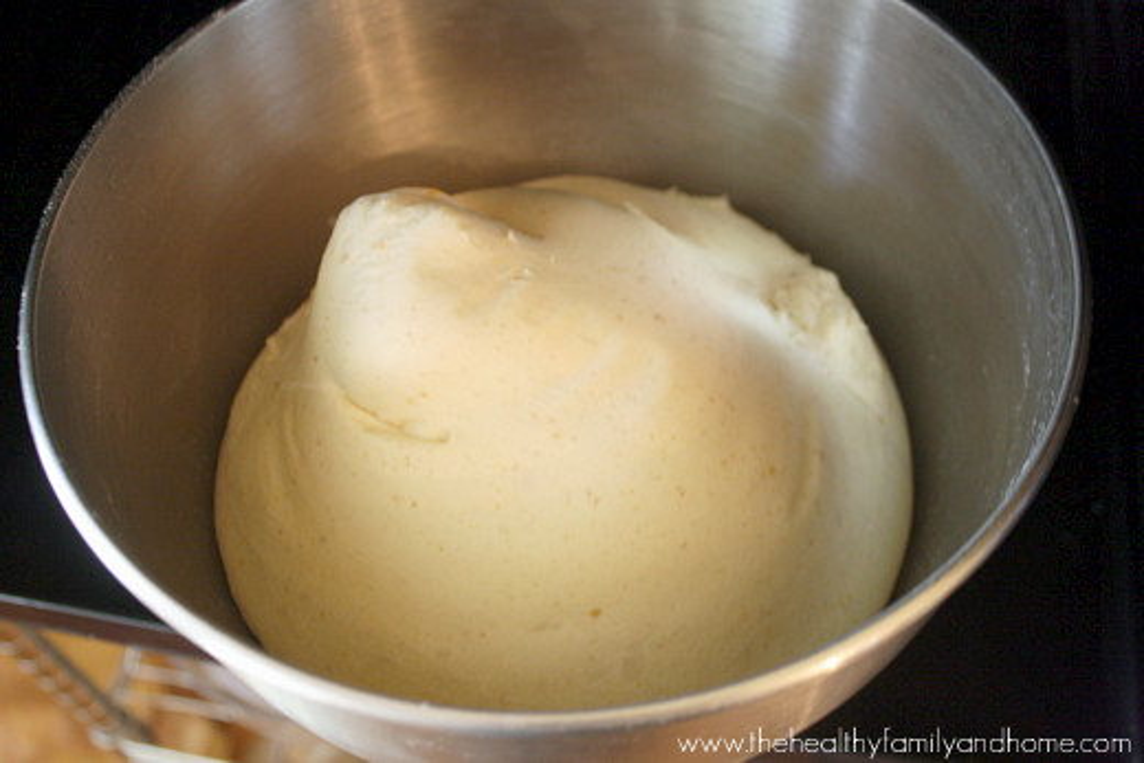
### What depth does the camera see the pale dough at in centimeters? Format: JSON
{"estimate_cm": 37.9}

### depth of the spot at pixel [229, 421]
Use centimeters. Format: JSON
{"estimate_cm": 42.6}

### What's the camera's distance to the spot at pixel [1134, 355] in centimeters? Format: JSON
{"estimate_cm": 39.4}

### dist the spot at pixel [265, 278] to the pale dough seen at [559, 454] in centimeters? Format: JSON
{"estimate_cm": 10.7}

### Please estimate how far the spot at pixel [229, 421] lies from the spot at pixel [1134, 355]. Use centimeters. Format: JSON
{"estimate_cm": 23.4}

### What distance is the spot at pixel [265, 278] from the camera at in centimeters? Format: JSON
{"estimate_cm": 43.3}

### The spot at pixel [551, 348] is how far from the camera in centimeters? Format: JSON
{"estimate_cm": 38.6}

